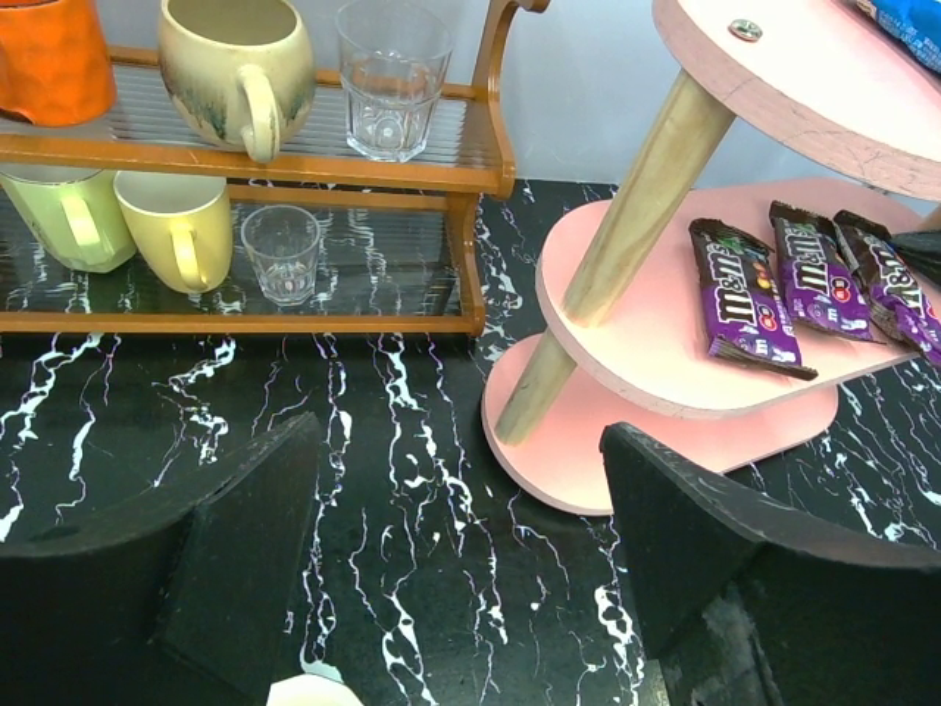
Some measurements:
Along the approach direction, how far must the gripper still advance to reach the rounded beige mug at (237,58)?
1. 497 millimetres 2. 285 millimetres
2. 285 millimetres
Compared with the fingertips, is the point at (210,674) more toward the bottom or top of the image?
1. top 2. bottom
2. bottom
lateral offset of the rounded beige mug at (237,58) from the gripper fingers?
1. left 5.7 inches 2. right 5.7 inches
1. left 5.7 inches
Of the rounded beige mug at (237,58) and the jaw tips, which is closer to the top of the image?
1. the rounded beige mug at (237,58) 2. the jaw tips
1. the rounded beige mug at (237,58)
